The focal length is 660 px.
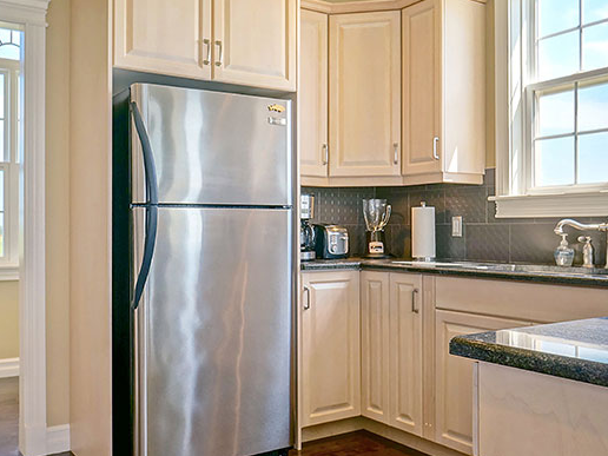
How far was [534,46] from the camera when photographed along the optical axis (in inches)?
135

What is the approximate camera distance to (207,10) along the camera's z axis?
2.93 meters

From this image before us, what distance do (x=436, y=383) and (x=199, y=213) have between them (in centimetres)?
132

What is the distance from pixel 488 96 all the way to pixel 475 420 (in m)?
2.80

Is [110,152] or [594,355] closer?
[594,355]

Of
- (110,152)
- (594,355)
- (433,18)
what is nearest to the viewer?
(594,355)

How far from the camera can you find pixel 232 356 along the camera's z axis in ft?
9.42

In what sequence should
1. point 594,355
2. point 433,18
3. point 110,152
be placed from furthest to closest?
point 433,18, point 110,152, point 594,355

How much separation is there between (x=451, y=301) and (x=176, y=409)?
1.29 m

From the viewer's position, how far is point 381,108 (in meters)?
3.63

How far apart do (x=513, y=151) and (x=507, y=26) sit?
2.14 feet

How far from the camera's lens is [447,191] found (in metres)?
3.72

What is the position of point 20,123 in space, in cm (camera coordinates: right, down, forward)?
(-135, -50, 313)

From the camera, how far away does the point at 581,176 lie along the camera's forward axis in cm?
320

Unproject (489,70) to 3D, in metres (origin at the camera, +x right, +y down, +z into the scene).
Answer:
(1.00, -0.85, 3.53)

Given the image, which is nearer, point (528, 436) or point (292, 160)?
point (528, 436)

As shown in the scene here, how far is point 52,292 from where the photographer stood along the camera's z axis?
10.5ft

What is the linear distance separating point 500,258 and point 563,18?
4.11 ft

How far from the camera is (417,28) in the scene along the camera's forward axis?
138 inches

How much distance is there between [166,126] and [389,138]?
1.39 meters

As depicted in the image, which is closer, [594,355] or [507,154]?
[594,355]

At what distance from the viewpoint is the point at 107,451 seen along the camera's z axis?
2730 mm

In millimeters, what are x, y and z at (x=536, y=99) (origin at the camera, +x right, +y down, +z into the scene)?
(1212, -669, 3423)
